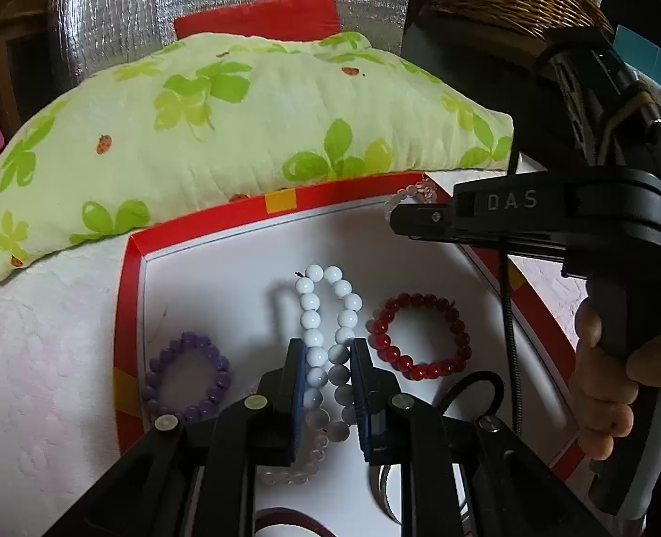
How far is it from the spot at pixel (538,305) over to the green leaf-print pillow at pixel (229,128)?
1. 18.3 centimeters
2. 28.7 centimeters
2.

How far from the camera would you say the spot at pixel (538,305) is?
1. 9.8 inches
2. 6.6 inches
2.

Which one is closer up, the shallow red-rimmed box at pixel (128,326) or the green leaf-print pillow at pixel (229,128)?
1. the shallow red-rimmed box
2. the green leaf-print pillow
1.

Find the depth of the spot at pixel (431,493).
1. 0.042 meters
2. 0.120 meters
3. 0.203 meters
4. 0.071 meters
1.

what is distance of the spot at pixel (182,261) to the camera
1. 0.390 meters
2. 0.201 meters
2.

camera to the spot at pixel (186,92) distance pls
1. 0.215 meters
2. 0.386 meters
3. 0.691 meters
1.

